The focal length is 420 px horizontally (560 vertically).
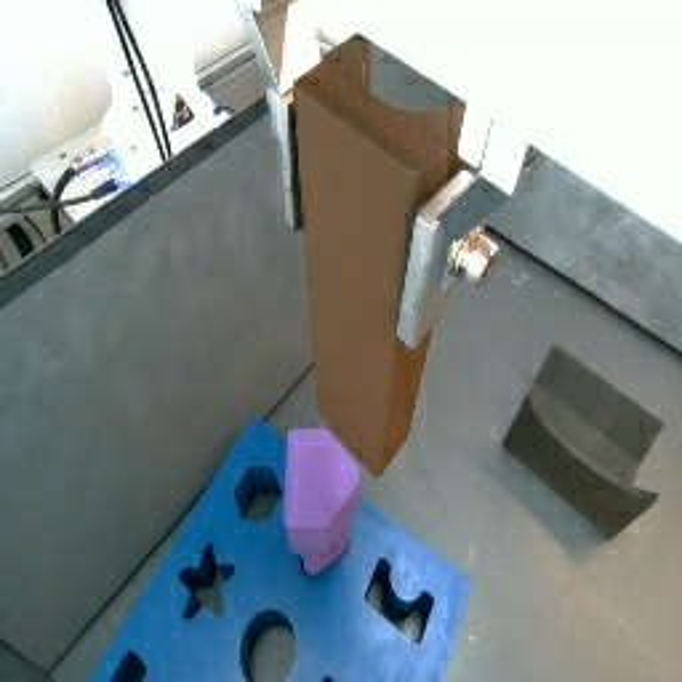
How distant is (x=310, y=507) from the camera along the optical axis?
0.884 ft

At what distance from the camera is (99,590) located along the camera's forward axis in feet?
1.23

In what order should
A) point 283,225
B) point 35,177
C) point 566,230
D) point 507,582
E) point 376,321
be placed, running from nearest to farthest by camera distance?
point 376,321
point 507,582
point 283,225
point 566,230
point 35,177

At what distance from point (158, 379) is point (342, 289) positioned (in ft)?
1.00

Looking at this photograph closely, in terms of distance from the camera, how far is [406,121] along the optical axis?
11.2 cm

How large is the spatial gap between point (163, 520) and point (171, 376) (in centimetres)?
10.6

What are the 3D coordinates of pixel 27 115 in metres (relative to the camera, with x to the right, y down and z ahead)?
(-0.512, -0.287, 0.694)

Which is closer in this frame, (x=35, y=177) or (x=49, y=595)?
(x=49, y=595)

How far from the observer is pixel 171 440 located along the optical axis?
411mm

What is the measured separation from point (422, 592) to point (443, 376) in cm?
20.9

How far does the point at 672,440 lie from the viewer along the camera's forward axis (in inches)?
17.98

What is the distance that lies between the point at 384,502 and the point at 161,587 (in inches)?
8.47

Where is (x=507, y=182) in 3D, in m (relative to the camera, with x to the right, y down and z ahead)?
(0.039, -0.027, 0.093)

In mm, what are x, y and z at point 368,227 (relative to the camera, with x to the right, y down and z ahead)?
(11, -26, 127)

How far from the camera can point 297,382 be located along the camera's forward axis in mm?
491

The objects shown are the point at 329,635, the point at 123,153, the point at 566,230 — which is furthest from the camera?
the point at 123,153

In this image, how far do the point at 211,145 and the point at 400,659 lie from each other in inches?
15.76

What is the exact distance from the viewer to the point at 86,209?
599 mm

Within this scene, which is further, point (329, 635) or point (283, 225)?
point (283, 225)

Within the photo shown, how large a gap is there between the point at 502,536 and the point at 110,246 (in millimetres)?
428

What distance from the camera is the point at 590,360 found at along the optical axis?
50.8cm

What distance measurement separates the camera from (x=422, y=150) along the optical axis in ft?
0.35

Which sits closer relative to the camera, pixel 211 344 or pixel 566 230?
pixel 211 344
